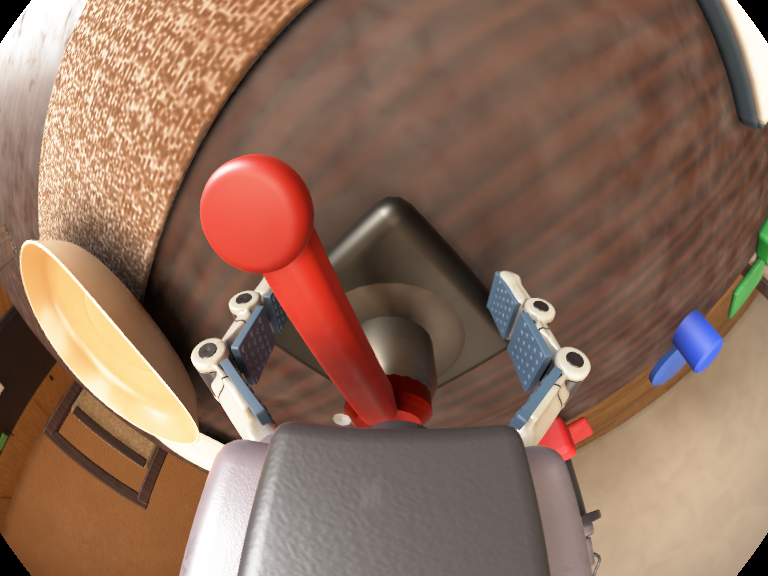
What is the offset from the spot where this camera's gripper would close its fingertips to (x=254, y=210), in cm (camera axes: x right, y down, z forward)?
(-3.3, -1.6, -8.6)

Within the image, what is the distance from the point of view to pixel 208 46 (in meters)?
0.08

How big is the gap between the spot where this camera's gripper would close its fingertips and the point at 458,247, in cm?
4.2

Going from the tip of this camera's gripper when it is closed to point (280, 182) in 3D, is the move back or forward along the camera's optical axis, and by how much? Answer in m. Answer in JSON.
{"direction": "back", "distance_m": 0.089}

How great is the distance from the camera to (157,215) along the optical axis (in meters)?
0.13

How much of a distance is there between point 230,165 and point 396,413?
109mm

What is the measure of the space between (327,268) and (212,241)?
0.108 ft

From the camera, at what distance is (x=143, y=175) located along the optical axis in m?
0.11

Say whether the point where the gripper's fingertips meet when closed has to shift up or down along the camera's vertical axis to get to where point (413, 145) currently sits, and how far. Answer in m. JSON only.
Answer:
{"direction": "up", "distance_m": 0.066}

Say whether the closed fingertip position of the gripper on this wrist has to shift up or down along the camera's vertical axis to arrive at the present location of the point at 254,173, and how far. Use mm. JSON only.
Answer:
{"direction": "up", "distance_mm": 23}

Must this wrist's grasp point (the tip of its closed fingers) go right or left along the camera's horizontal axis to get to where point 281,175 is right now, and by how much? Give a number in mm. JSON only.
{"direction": "left", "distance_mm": 26}

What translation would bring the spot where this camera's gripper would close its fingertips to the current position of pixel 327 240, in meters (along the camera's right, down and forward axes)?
(-0.035, -0.025, 0.006)

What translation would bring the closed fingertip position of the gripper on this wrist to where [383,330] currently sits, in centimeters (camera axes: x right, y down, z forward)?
(-0.5, 2.3, 0.0)

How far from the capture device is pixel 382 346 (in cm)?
13.1

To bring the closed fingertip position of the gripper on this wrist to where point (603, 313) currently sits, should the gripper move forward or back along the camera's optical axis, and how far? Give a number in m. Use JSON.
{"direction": "forward", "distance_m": 0.028}

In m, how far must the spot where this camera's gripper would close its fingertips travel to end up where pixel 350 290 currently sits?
0.02

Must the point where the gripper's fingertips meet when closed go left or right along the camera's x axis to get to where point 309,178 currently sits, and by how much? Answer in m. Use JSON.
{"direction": "left", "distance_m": 0.042}

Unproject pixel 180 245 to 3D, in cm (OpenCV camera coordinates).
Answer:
(-13.7, -2.9, 14.8)

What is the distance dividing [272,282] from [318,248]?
1.6cm

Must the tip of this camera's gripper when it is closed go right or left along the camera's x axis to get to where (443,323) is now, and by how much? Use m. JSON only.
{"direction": "right", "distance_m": 0.029}
